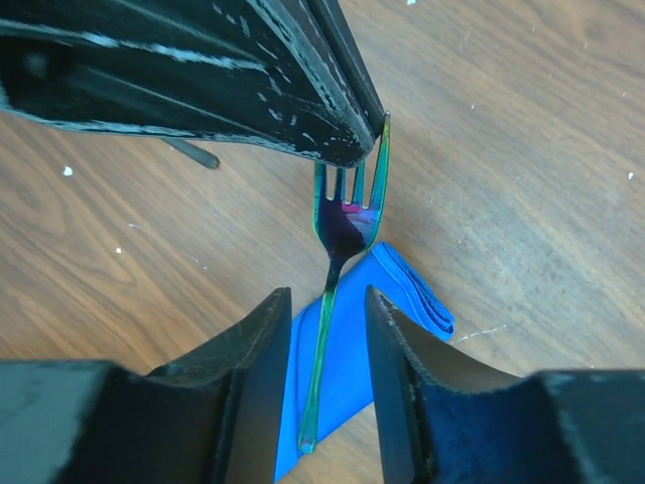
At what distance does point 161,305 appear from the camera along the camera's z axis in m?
0.339

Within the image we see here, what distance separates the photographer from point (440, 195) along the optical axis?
0.283 metres

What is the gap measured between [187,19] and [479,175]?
0.242 meters

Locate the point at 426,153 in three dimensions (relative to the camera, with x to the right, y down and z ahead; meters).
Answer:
(0.069, -0.068, 0.283)

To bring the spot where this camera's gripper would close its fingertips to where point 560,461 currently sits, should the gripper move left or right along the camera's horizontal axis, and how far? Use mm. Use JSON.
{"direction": "right", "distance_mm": 19}

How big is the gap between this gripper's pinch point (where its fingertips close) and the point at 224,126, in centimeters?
7.6

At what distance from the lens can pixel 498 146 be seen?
272 millimetres

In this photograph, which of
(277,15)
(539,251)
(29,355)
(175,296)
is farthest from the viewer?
(29,355)

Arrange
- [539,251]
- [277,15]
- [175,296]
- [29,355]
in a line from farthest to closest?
1. [29,355]
2. [175,296]
3. [539,251]
4. [277,15]

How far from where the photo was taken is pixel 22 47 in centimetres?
7.6

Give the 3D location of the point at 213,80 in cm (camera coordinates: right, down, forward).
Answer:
(-2.5, -3.6, 8.5)

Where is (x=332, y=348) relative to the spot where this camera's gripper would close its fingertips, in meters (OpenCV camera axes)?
(0.002, 0.054, 0.135)

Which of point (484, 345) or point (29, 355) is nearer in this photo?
point (484, 345)

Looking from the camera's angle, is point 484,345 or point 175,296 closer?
point 484,345

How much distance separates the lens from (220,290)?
326 mm

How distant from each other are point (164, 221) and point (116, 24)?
28.2 centimetres

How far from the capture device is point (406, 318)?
11.1 centimetres

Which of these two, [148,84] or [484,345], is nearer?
[148,84]

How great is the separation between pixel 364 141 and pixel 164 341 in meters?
0.305

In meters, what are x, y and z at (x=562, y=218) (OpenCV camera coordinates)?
(0.157, -0.020, 0.265)

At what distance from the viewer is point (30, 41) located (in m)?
0.077

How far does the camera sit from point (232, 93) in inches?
3.44

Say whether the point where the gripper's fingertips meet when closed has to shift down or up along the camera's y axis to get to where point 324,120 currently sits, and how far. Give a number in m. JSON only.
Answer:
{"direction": "up", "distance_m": 0.047}

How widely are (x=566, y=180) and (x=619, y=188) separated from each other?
0.032m

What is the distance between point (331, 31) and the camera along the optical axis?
0.262ft

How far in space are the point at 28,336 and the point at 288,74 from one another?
0.423 meters
